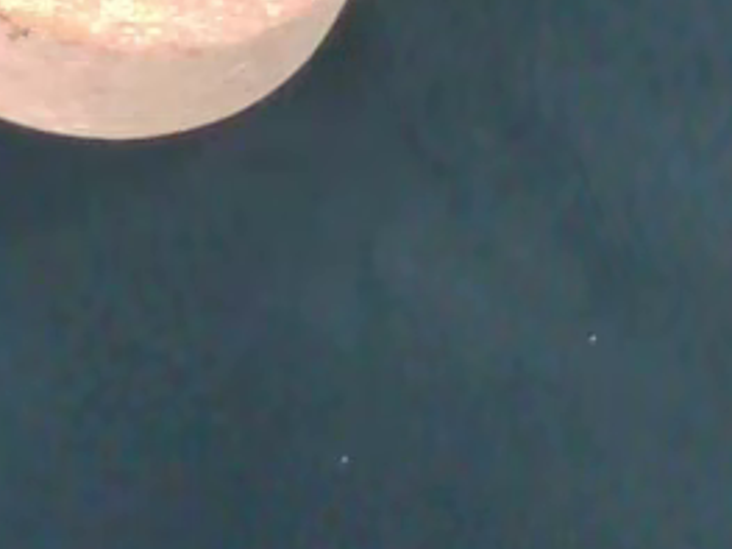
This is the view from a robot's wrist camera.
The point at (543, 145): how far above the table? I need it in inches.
0.0

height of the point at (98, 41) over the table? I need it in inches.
1.1

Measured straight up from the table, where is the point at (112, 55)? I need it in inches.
1.0

